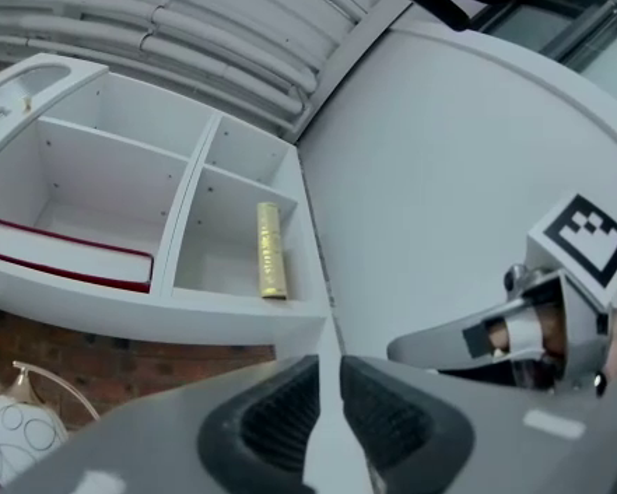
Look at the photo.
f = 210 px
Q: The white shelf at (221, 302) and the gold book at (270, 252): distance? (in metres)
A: Approximately 0.133 metres
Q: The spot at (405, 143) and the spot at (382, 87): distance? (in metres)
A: Approximately 0.476 metres
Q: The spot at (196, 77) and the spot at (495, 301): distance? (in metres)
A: Approximately 1.684 metres
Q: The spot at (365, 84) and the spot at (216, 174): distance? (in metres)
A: Approximately 1.149 metres
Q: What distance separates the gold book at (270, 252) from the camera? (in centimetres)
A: Approximately 40.0 centimetres
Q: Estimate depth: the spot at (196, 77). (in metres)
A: Approximately 0.971 metres
